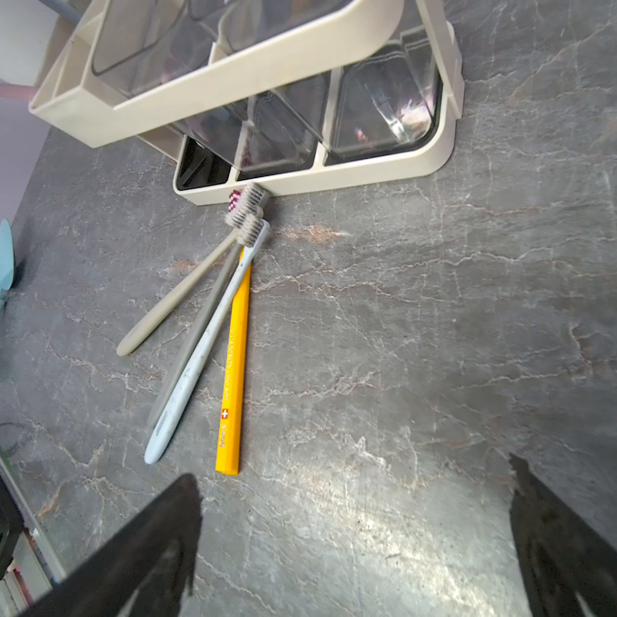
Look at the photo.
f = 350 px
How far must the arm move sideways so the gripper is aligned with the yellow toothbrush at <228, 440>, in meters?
0.078 to the left

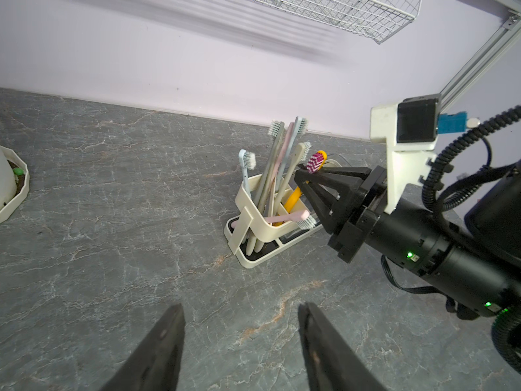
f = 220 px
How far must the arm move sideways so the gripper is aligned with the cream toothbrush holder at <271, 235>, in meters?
0.042 to the right

